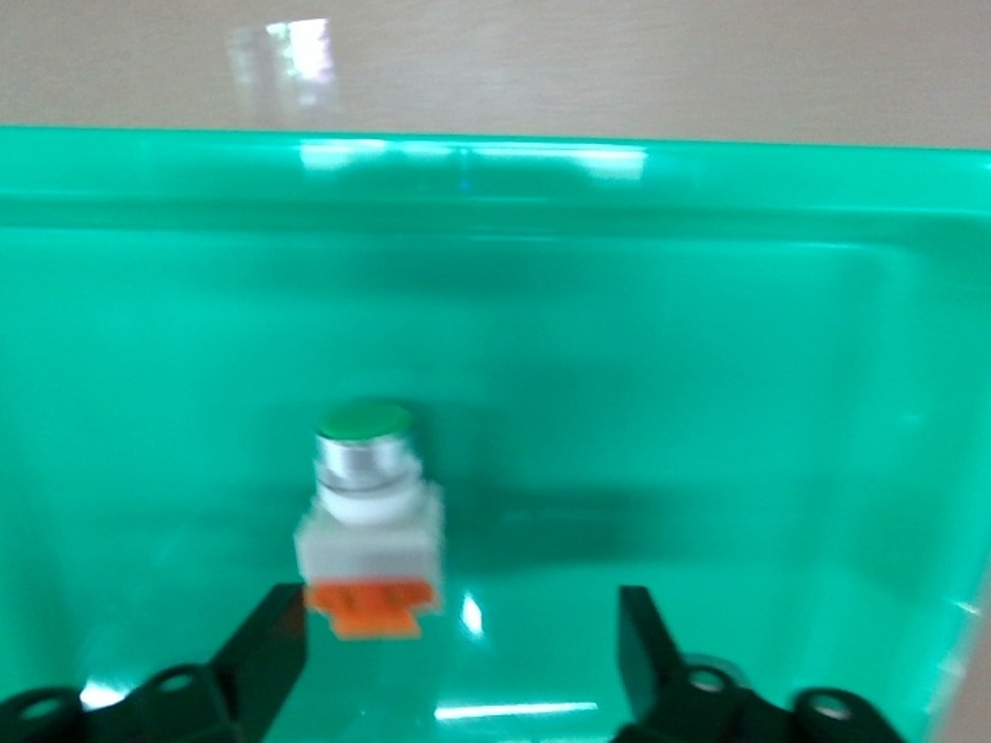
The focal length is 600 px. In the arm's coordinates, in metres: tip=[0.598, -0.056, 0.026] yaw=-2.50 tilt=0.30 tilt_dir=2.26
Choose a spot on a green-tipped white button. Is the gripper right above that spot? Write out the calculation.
Green-tipped white button: at (372, 503)
Going straight down, the gripper lands at: (466, 534)
Gap right in the image: about -0.022 m
Gap up in the image: about 0.030 m
Image right, in the arm's axes = (cos(yaw), sin(yaw)) = (cos(-2.50), sin(-2.50)) = (-0.801, -0.598)
Image up, in the arm's axes = (-sin(yaw), cos(yaw)) = (0.598, -0.801)
Move = gap right * image right + gap up * image up = -0.022 * (-0.801, -0.598) + 0.030 * (0.598, -0.801) = (0.036, -0.011) m
Goal = tip + move = (0.598, -0.056) + (0.036, -0.011) = (0.634, -0.067) m
Distance to move = sqrt(0.036^2 + (-0.011)^2) = 0.038 m
Lined up (within 0.02 m)? 0.038 >= 0.02, so no
